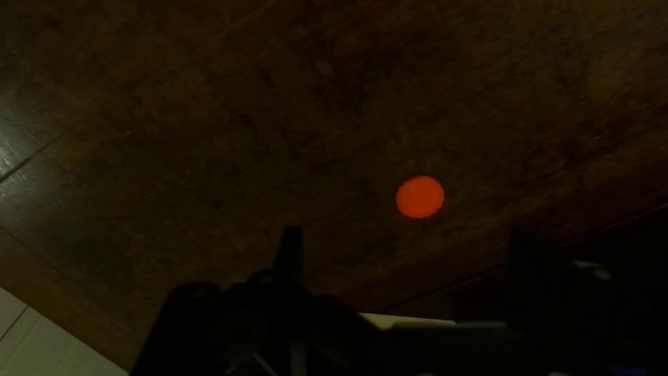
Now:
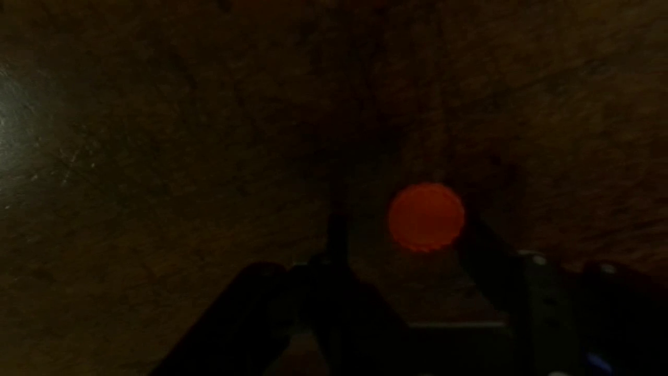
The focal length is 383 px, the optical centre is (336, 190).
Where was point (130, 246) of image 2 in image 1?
[222, 233]
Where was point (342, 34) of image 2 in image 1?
[340, 92]
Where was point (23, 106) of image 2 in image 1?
[153, 157]
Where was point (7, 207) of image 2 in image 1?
[142, 219]
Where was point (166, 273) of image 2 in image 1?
[246, 248]
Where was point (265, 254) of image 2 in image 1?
[309, 227]
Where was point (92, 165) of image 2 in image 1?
[196, 186]
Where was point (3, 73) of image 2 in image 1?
[142, 139]
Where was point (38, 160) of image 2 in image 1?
[162, 187]
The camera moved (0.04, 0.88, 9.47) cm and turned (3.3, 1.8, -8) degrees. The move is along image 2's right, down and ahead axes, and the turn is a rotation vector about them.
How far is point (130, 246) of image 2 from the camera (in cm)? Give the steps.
In image 1: (222, 233)
Lens distortion: small
Without the rotation = (222, 233) rotated by (-3.3, -1.8, 8) degrees = (201, 239)
Disparity in x = 201 - 130 = 71 px
Pixels from centre = 201 - 336 = -135 px
Depth = (focal length · move right - pixels from centre · move ahead) / disparity = (383 · 0.04 - (-135) · 9.47) / 71 = (15.32 - (-1278.45)) / 71 = 1293.77 / 71 = 18.2 cm
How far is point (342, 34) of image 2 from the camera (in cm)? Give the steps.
In image 1: (340, 92)
Lens distortion: small
Without the rotation = (340, 92) rotated by (-3.3, -1.8, 8) degrees = (340, 116)
Disparity in y = 116 - 34 = 82 px
Pixels from centre = 116 - 190 = -74 px
Depth = (focal length · move down - pixels from centre · move ahead) / disparity = (383 · 0.88 - (-74) · 9.47) / 82 = (337.04 - (-700.78)) / 82 = 1037.82 / 82 = 12.7 cm
